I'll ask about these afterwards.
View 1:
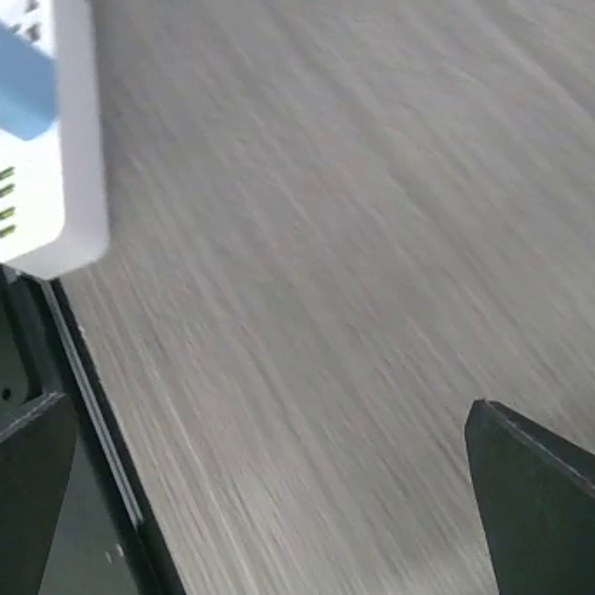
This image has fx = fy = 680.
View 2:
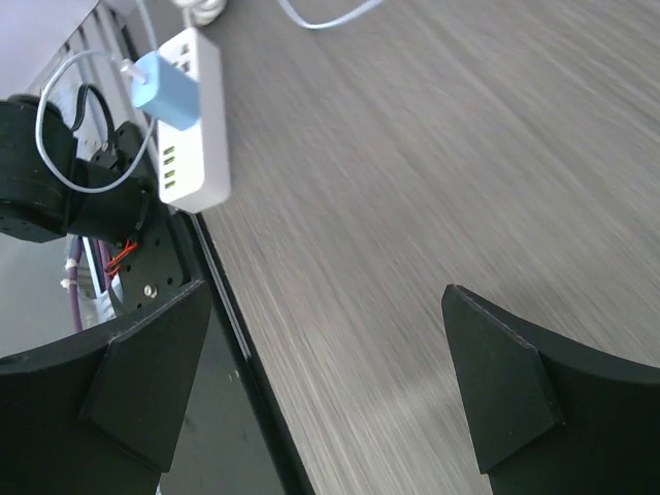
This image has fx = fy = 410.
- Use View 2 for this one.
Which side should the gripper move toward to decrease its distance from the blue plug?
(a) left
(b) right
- (a)
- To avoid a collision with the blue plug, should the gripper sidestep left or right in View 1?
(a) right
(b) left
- (a)
